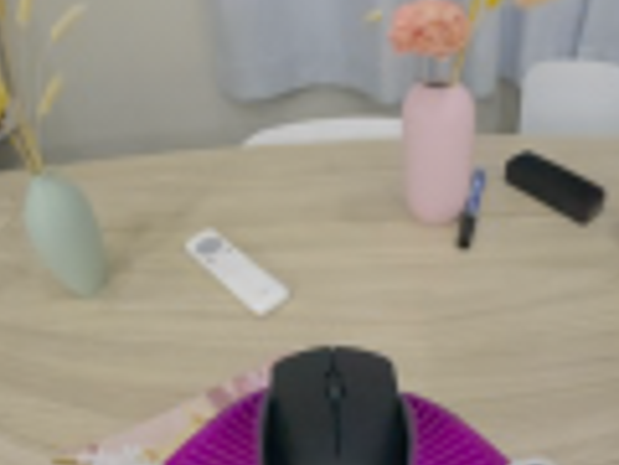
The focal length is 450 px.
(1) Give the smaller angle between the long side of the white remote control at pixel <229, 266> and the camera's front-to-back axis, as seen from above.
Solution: 36 deg.
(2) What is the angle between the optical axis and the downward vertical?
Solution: 54 deg.
